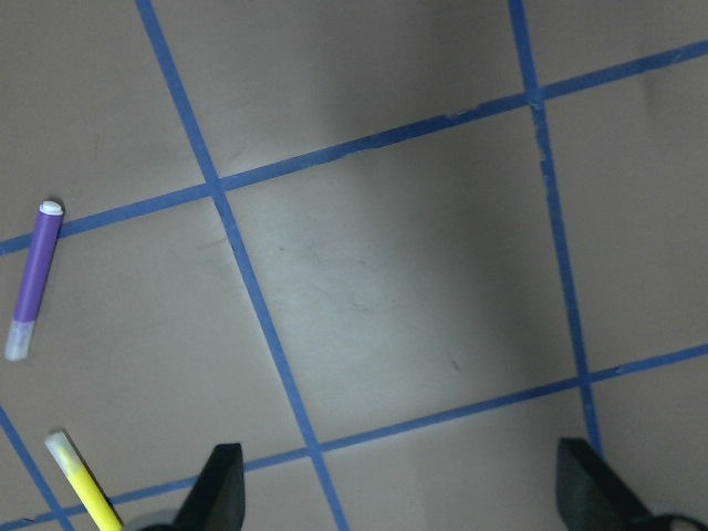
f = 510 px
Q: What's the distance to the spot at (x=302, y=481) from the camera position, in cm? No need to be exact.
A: 46
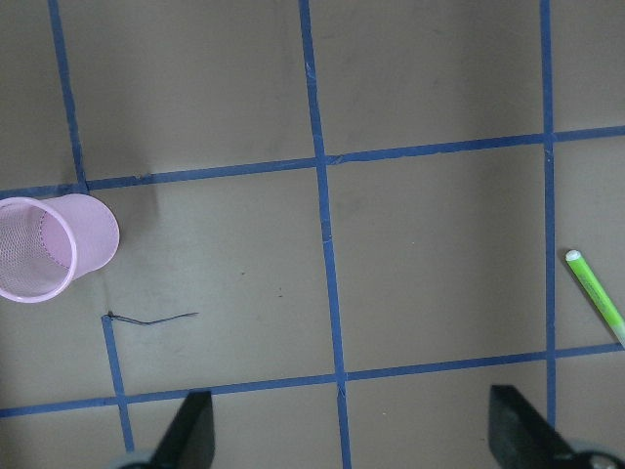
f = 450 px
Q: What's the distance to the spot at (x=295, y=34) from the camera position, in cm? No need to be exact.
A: 45
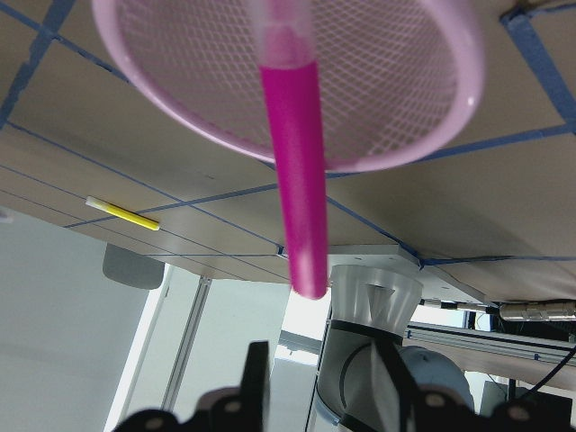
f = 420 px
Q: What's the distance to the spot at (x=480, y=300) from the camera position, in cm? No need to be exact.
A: 68
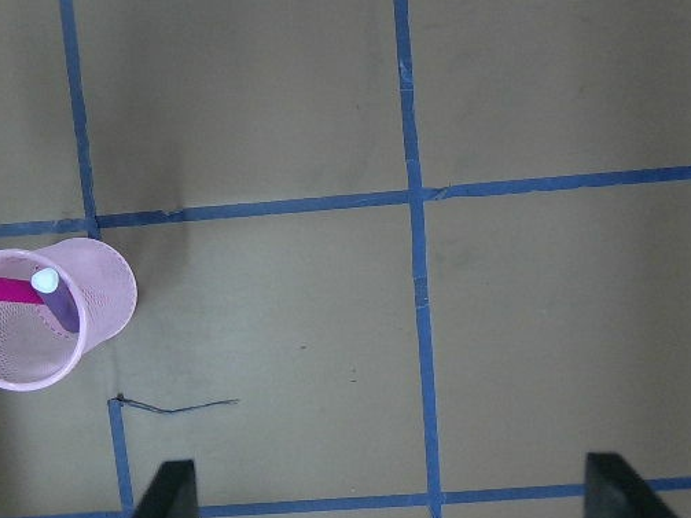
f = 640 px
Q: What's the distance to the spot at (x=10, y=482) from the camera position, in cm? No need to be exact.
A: 52
